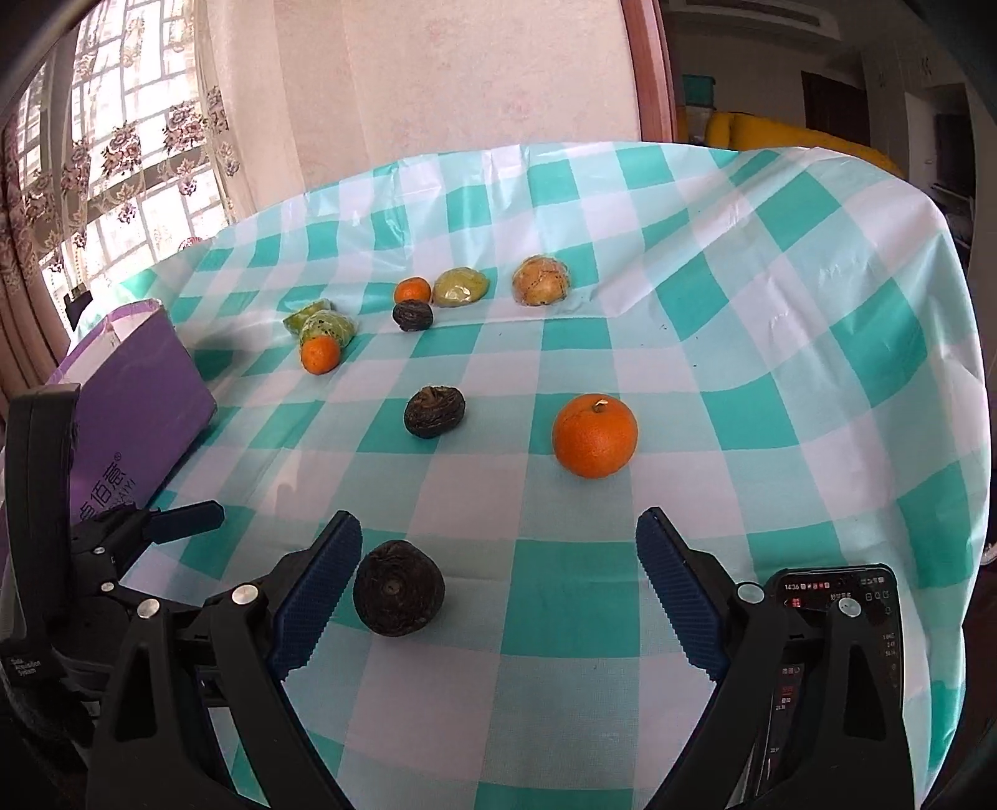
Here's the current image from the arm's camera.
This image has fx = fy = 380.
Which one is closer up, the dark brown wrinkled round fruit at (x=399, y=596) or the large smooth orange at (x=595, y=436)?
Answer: the dark brown wrinkled round fruit
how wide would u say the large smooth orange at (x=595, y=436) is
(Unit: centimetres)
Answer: 4.3 centimetres
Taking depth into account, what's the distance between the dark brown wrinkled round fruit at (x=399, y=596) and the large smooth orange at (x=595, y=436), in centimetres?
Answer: 11.3 centimetres
